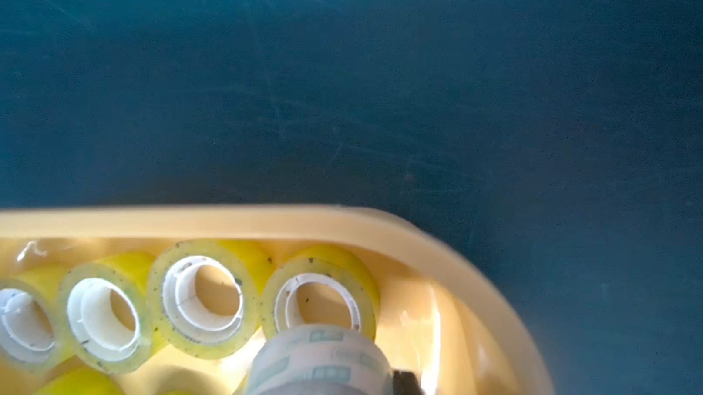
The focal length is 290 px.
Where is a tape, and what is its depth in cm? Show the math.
Location: (111, 346)
Opposite edges: (101, 258), (118, 372)
Apparent span = √((118 − 101)² + (372 − 258)²) = 115 px
Physical span ≈ 4.9 cm
Distance from the camera = focal length × physical span / apparent span = 290 × 4.9 / 115 = 12.4 cm
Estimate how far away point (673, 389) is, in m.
0.12
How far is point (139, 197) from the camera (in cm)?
13.3
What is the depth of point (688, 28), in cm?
9.3
